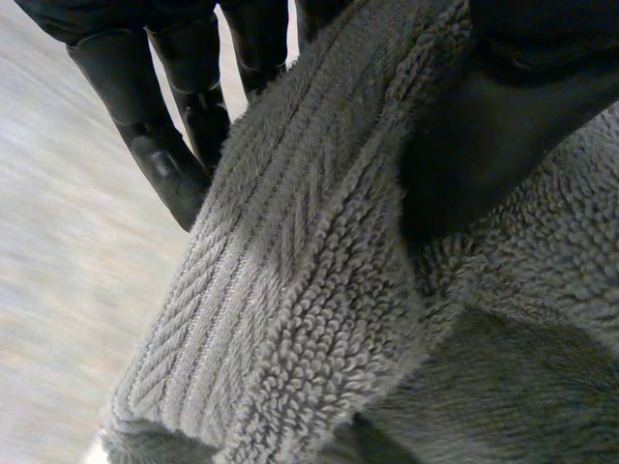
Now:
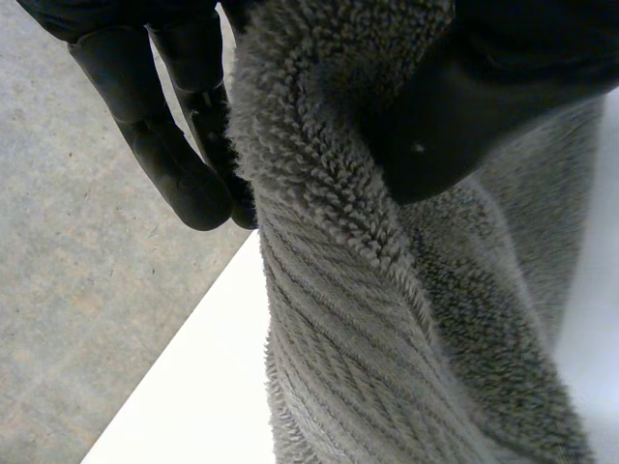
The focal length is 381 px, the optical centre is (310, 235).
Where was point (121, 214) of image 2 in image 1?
[67, 237]
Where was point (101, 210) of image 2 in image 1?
[38, 235]
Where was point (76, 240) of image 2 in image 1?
[9, 278]
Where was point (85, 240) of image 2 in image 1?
[21, 276]
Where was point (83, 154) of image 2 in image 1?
[4, 162]
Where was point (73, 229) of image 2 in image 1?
[3, 264]
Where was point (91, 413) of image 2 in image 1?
out of view
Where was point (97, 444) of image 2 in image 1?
out of view
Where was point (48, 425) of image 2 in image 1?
out of view
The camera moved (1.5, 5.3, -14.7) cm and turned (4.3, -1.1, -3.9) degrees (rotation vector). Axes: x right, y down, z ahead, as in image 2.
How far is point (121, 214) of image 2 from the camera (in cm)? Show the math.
Same point in image 1: (67, 237)
Lens distortion: small
Without the rotation = (67, 237) rotated by (-4.3, 1.1, 3.9) degrees = (76, 249)
Shift in x = 76 - 121 = -45 px
Pixels from centre = 76 - 310 = -234 px
Depth = (focal length × move right - pixels from centre × move ahead) / shift = (381 × 1.5 - (-234) × (-14.7)) / (-45) = (571.5 - 3439.8) / (-45) = -2868.3 / (-45) = 63.7 cm
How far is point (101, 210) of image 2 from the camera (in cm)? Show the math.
Same point in image 1: (38, 235)
Lens distortion: small
Without the rotation = (38, 235) rotated by (-4.3, 1.1, 3.9) degrees = (48, 245)
Shift in x = 48 - 101 = -53 px
Pixels from centre = 48 - 310 = -262 px
Depth = (focal length × move right - pixels from centre × move ahead) / shift = (381 × 1.5 - (-262) × (-14.7)) / (-53) = (571.5 - 3851.4) / (-53) = -3279.9 / (-53) = 61.9 cm
